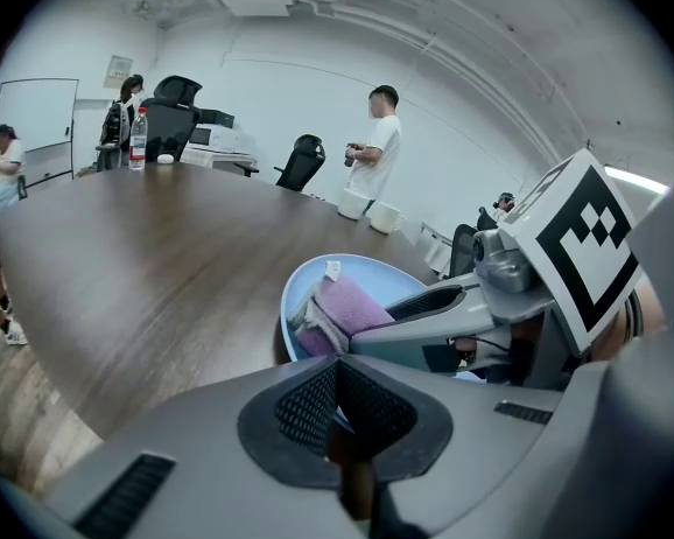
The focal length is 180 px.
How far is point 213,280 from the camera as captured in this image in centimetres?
17.8

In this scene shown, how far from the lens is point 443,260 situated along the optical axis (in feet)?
8.034

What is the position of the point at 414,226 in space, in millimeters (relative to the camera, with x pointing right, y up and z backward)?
(1230, 679, -2642)

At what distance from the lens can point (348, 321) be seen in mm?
134

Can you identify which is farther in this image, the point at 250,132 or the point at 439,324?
the point at 250,132

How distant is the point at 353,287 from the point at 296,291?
0.068 meters

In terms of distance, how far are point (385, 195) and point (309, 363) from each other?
274.0 cm

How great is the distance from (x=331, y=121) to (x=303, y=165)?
1369mm

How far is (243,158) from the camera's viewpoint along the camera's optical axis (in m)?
1.973

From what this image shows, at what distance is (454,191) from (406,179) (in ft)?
2.723

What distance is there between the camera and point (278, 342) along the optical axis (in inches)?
5.92

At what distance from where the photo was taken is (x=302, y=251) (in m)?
0.307

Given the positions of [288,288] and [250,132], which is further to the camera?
[250,132]

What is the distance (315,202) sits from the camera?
66.0 centimetres

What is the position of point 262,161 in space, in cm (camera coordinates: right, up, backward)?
(-110.6, 162.2, -230.3)

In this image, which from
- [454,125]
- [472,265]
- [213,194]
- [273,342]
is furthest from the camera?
[454,125]

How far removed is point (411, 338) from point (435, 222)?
3040 millimetres

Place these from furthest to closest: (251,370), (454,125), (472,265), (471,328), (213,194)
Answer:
(454,125) → (472,265) → (213,194) → (251,370) → (471,328)

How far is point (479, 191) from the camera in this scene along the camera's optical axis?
2317mm

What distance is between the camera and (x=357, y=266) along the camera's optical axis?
0.917 ft

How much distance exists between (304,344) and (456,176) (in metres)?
3.206

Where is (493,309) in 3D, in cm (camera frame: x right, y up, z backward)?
(7.8, -2.0, -7.0)

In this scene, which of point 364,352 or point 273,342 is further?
point 273,342
